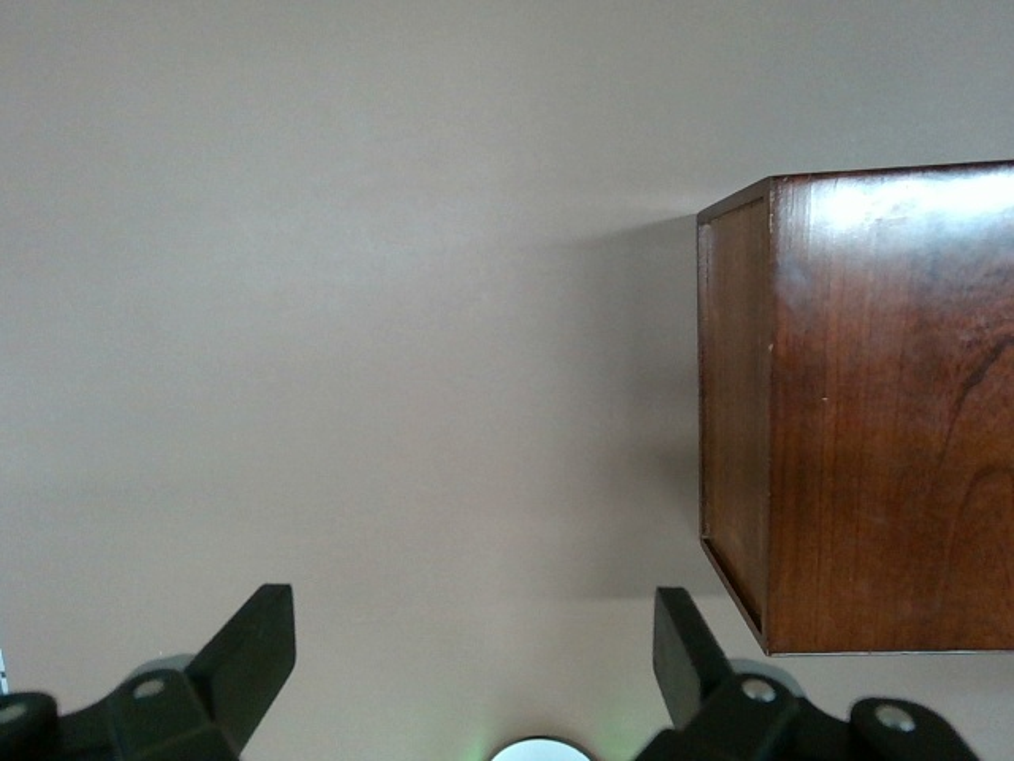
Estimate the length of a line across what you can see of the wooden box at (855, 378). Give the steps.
True size: about 34.0 cm
Edges: (855, 172), (855, 652)
Size in the image = 652 - 172 = 480 px
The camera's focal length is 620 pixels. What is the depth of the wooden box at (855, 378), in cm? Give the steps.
Distance from the camera = focal length * true size / size in the image = 620 * 34.0 / 480 = 43.9 cm
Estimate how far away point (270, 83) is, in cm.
61.6
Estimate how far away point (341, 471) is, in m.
0.676
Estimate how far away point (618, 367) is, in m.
0.638
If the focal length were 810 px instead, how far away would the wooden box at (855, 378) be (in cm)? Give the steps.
Distance from the camera = focal length * true size / size in the image = 810 * 34.0 / 480 = 57.4 cm
